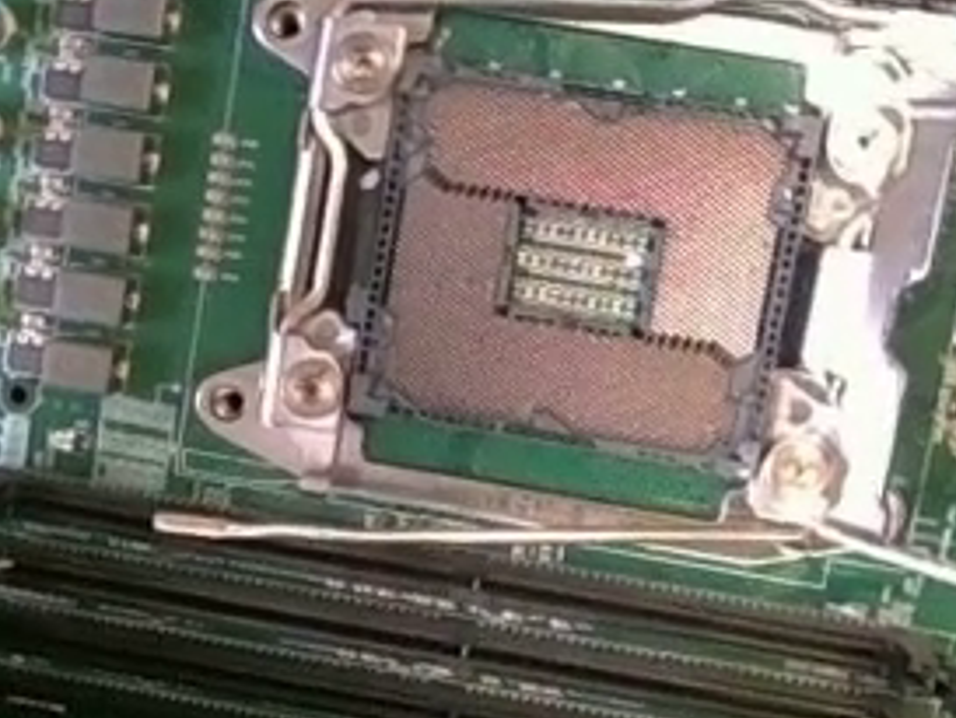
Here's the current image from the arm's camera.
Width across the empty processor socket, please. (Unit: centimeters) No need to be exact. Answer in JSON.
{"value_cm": 6}
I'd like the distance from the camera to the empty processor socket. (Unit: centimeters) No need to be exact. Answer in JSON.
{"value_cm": 20}
